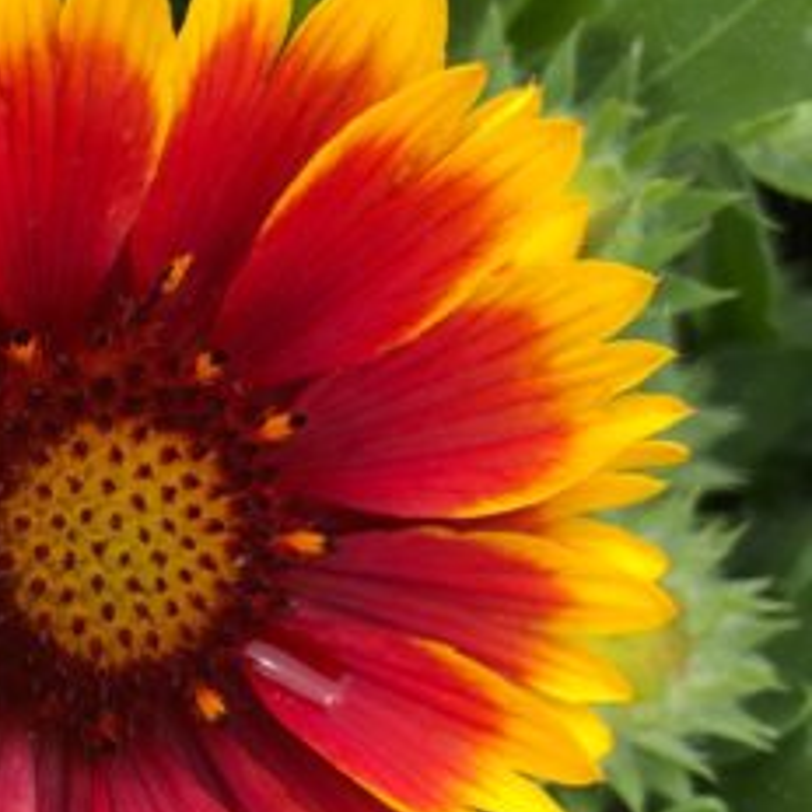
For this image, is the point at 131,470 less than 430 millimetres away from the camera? Yes
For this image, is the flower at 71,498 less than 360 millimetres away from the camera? Yes
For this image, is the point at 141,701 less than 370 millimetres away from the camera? Yes
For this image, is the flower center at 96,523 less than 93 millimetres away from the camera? No
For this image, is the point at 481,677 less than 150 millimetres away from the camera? No
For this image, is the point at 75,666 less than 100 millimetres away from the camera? No
